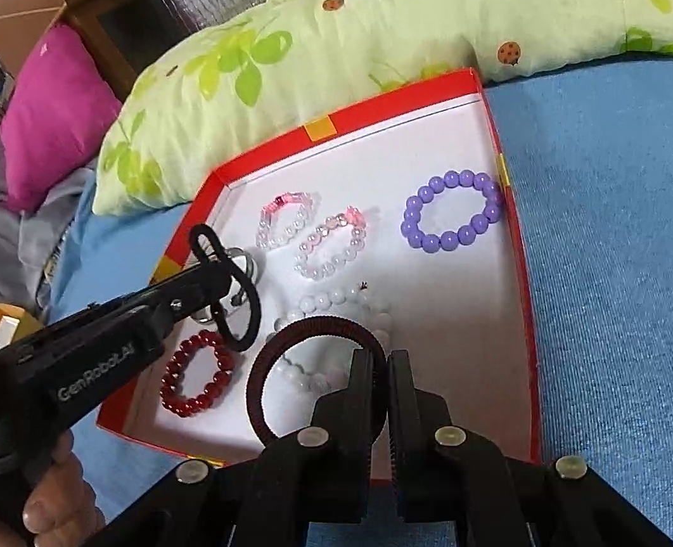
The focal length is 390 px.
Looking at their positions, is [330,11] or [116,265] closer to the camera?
[330,11]

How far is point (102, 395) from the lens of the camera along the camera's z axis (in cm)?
9.6

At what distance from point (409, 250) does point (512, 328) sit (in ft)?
0.245

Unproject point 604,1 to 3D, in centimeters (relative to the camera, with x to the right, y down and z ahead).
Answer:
(19.1, -20.0, 18.1)

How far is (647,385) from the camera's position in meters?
0.109

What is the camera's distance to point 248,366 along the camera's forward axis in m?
0.216

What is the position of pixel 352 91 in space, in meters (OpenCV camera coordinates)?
(0.010, -0.145, 0.288)

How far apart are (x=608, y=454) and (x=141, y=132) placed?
486mm

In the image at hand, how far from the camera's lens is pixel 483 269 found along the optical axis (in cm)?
17.6

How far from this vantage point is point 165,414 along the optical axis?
229 millimetres

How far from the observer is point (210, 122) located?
13.57 inches

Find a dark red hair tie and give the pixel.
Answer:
(265,369)

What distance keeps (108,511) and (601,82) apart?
48.1cm

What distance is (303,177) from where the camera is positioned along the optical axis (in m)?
0.310

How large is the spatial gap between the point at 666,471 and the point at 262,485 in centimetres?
13.3

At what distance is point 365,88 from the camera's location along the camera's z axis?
0.930 ft

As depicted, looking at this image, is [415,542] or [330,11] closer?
[415,542]
